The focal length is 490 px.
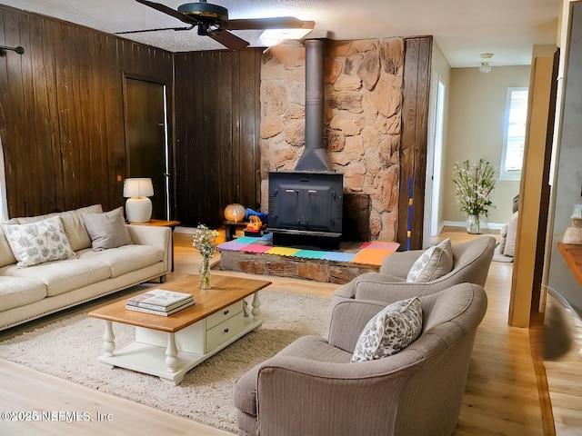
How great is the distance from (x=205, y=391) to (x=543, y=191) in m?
2.72

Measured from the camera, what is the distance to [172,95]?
6930mm

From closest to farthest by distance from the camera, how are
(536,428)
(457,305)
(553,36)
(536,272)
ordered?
(457,305) < (536,428) < (536,272) < (553,36)

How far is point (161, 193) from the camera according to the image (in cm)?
691

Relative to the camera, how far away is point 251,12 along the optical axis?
4.61 m

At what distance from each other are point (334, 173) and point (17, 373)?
11.5ft

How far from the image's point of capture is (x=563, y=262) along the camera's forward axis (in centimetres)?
218

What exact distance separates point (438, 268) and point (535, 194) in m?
1.26

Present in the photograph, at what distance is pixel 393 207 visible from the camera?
5.82 meters

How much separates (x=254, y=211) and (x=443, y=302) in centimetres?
461

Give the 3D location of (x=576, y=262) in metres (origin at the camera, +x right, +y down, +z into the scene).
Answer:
(1.15, 0.18, 2.00)

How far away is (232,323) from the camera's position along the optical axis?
342cm

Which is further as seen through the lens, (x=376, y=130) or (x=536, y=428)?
(x=376, y=130)

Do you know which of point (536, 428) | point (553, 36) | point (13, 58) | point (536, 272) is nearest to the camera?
point (536, 428)

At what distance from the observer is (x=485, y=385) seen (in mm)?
2889

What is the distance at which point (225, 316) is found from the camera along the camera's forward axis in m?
3.33

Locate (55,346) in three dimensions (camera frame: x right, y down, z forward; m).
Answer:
(-1.60, 0.87, 3.35)

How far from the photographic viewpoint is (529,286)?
12.3ft

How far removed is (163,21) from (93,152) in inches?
65.9

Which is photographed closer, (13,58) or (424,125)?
(13,58)

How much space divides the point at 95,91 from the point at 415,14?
3.54 metres

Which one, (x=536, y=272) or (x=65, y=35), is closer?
(x=536, y=272)

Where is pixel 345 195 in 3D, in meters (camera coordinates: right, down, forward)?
(0.66, -0.27, 6.00)
